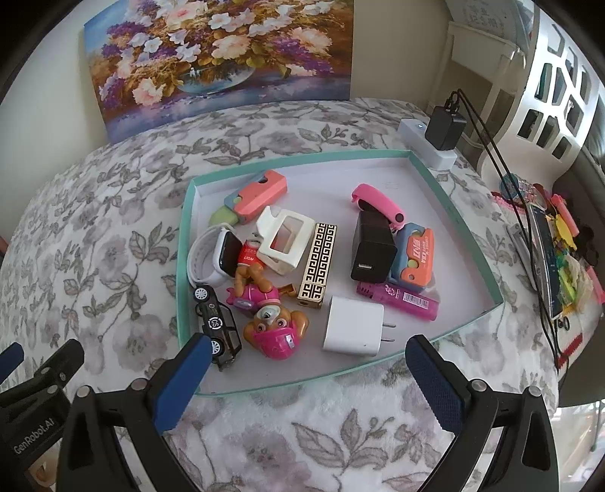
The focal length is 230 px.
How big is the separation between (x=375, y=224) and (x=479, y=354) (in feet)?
0.552

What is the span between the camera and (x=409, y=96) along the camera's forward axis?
1.452ft

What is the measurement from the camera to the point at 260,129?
0.331 m

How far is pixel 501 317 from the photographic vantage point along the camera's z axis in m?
0.189

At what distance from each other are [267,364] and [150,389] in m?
0.124

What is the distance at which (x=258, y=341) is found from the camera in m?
0.150

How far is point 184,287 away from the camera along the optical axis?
18.0 centimetres

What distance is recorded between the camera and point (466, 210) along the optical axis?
0.260 meters

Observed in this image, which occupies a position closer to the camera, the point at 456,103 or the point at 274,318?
the point at 274,318

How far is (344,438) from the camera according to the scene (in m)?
0.144

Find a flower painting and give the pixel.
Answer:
(223, 57)

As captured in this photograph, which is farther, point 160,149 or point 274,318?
point 160,149

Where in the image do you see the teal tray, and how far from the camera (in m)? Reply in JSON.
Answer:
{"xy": [473, 242], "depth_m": 0.203}

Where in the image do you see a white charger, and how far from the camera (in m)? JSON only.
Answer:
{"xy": [352, 331], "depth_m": 0.159}

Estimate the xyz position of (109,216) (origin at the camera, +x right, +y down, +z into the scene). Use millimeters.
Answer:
(-296, -75, 249)

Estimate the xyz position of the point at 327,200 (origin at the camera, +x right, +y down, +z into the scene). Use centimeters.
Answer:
(2.3, -7.3, 25.0)

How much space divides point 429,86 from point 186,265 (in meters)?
0.677

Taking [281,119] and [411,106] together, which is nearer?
[281,119]

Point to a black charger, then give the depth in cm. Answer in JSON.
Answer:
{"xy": [373, 252], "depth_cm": 17.1}

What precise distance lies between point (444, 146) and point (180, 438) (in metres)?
0.474

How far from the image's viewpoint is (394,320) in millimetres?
190
